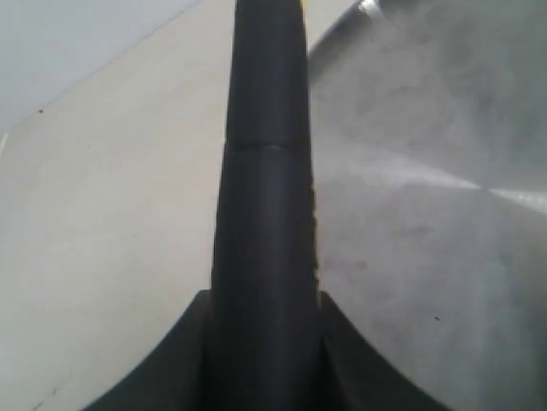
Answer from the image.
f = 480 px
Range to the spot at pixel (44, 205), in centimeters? 51.4 cm
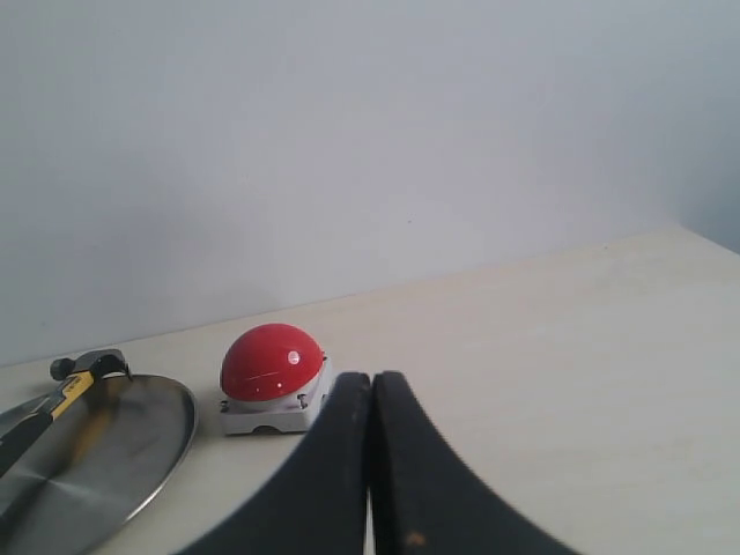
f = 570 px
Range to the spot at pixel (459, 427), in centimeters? 44.1 cm
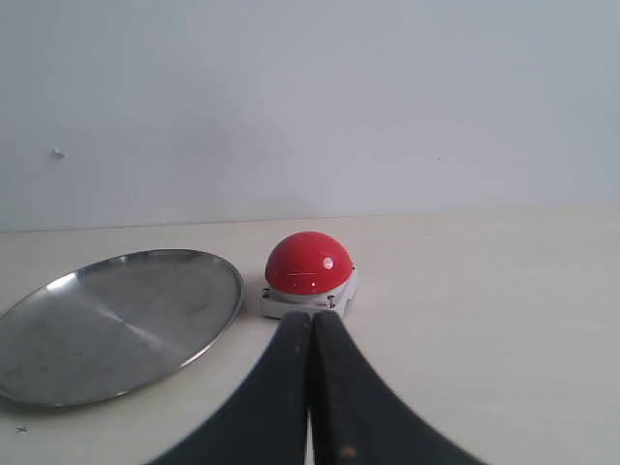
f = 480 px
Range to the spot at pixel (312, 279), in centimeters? 46.0 cm
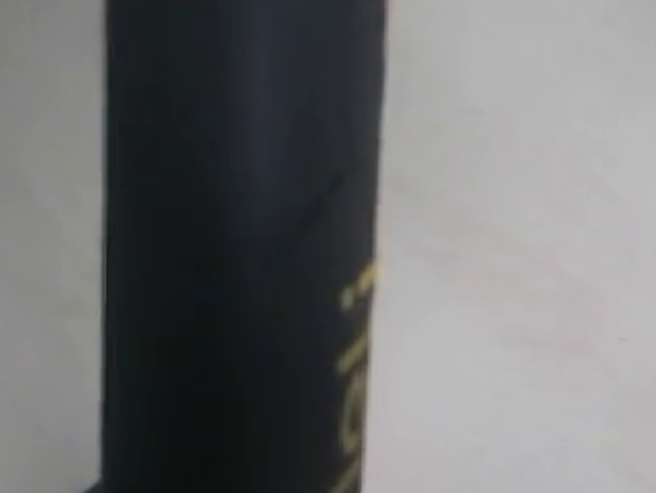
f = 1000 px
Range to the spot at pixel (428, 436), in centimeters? 18.7 cm
